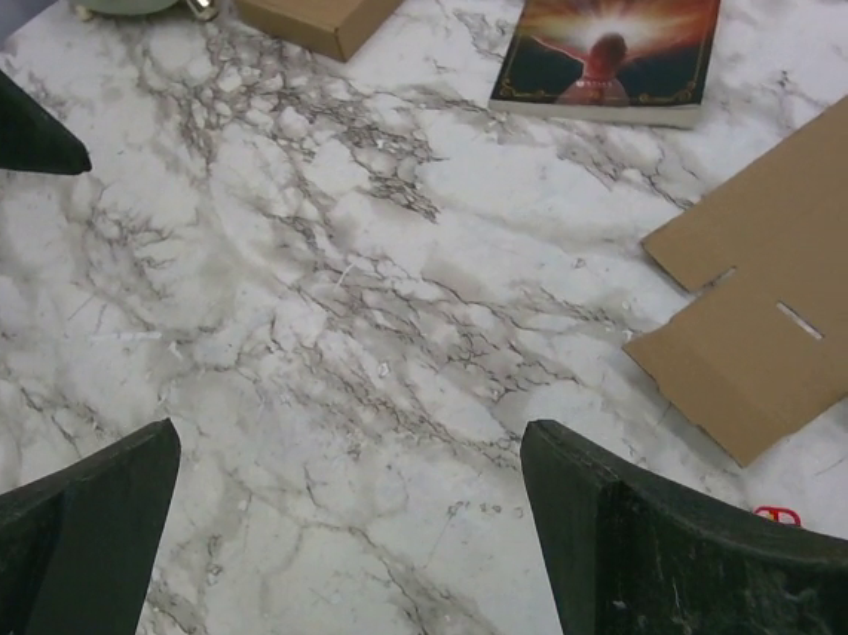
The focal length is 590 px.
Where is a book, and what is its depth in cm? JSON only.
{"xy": [599, 60], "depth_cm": 42.8}
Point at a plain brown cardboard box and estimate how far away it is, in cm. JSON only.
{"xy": [747, 371], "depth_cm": 32.9}
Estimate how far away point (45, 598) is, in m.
0.088
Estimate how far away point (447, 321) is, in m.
0.384
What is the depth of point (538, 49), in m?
0.447
